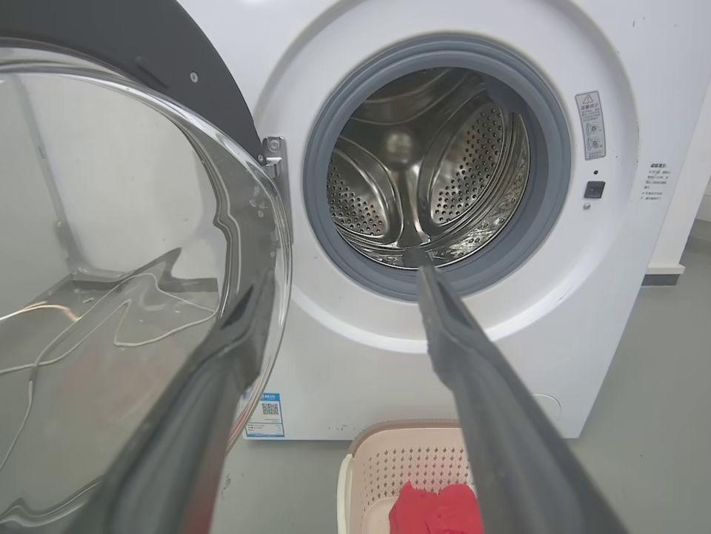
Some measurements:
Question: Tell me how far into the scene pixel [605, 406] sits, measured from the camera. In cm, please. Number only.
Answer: 76.9

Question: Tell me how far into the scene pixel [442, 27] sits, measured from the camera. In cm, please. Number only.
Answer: 38.7

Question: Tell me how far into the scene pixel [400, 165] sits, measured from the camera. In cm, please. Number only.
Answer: 83.9

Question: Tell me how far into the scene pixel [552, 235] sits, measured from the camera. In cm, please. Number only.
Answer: 50.3

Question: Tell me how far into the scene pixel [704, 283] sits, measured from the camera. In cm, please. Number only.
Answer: 122.6

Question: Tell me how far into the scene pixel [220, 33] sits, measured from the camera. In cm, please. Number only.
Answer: 37.4

